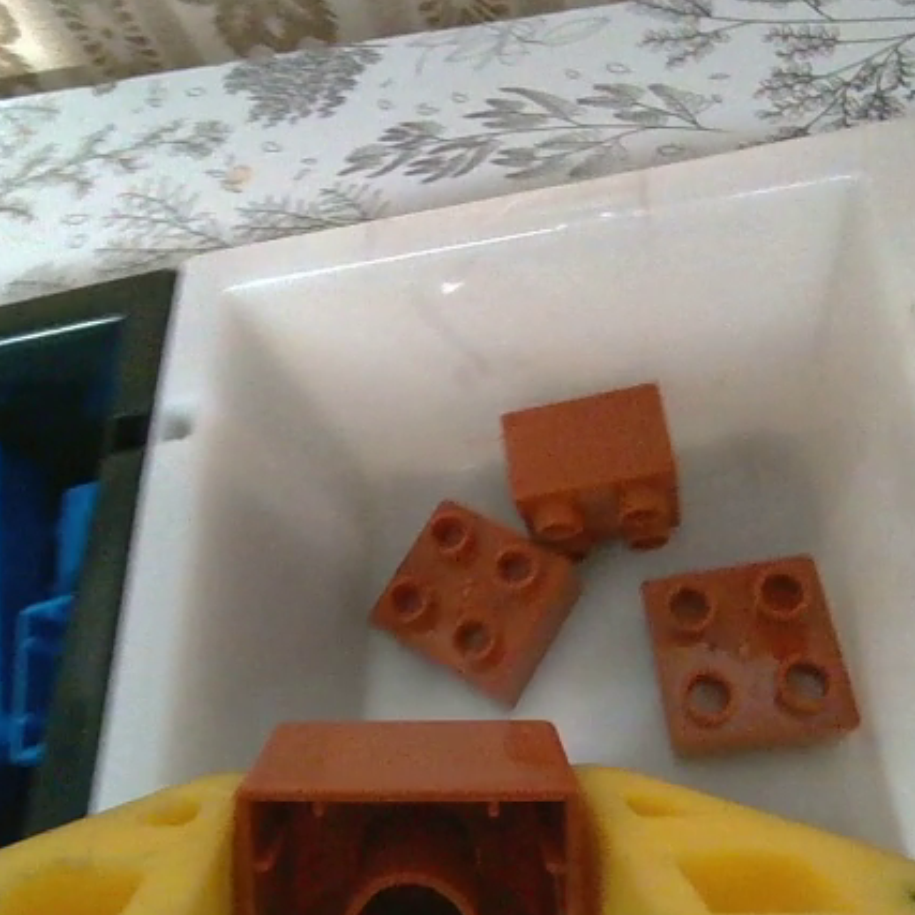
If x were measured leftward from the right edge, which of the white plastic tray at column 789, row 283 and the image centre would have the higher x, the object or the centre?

the centre

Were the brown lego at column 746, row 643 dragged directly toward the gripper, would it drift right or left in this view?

left

